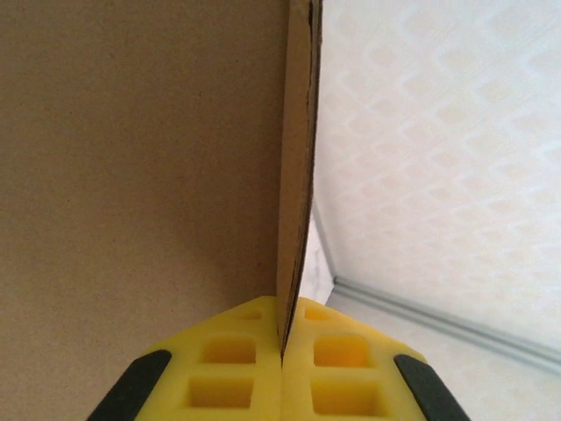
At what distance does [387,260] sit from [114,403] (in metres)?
0.652

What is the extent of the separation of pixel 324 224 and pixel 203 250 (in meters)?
0.567

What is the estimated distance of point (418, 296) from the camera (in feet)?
2.303

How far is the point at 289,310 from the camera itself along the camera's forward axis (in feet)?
0.237

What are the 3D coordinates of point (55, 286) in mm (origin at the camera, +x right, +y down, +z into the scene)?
(-78, 27, 119)

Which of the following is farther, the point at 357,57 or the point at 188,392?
the point at 357,57

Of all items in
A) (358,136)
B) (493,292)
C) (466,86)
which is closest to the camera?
(466,86)

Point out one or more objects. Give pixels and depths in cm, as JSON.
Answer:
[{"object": "paper box", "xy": [132, 175], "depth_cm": 11.2}]

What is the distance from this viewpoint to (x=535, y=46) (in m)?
0.278

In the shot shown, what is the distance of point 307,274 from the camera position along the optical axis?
0.628 metres

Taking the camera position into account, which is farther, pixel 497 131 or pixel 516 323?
pixel 516 323

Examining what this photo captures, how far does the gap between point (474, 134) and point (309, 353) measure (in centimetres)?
37.7

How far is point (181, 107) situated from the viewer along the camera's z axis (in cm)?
10.6

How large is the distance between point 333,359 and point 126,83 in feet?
0.320

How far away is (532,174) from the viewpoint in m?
0.366

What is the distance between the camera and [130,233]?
0.117 metres

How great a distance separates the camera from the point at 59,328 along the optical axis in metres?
0.121

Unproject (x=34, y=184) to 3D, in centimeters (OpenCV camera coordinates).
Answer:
(-8.1, -0.8, 11.2)
